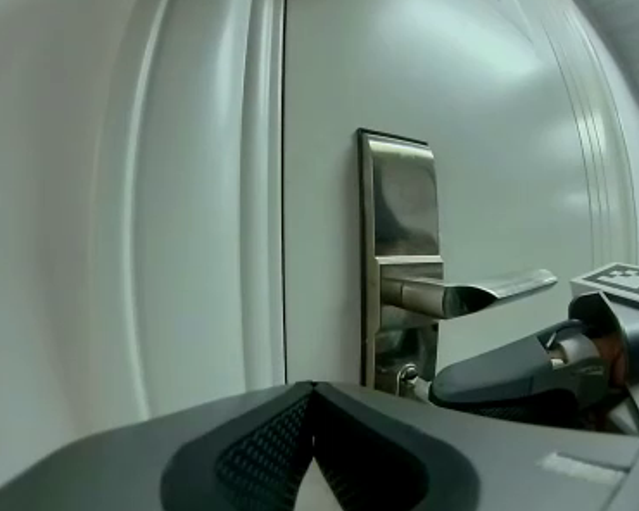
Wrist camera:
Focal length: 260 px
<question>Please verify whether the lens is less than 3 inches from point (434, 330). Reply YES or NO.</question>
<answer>NO</answer>
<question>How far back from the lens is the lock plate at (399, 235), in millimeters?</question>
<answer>191</answer>
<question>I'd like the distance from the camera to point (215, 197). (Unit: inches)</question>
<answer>5.7</answer>
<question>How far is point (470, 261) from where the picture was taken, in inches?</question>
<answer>9.0</answer>
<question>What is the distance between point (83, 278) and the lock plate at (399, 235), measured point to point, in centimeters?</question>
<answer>20.8</answer>
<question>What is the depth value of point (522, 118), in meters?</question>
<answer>0.277</answer>
